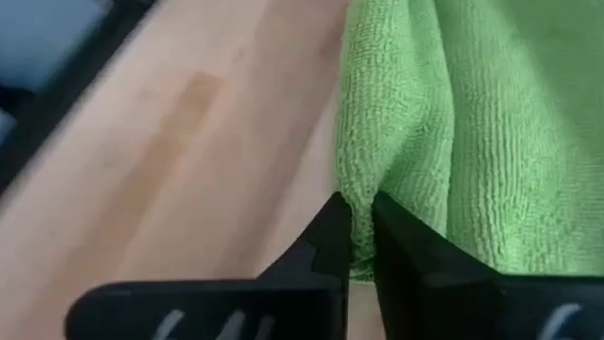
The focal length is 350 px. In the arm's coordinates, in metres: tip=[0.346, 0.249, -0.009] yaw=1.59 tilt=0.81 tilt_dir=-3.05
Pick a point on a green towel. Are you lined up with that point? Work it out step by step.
Green towel: pixel (501, 116)
Where the gripper would land if lowered straight down: (363, 210)
Error right in the image ≈ 0.047 m
Error up in the image ≈ 0.029 m
Image right, in the arm's axes = (cos(yaw), sin(yaw)) = (cos(1.59), sin(1.59)) = (-0.019, 1.000)
Image up, in the arm's axes = (-sin(yaw), cos(yaw)) = (-1.000, -0.019)
Move = error right × image right + error up × image up = 0.047 × (-0.019, 1.000) + 0.029 × (-1.000, -0.019) = (-0.030, 0.046) m
New position = tip + move = (0.346, 0.249) + (-0.030, 0.046) = (0.316, 0.295) m
Distance to move = √((-0.030)² + 0.046²) = 0.055 m
Lined up (within 0.02 m)? 0.055 ≥ 0.02, so no
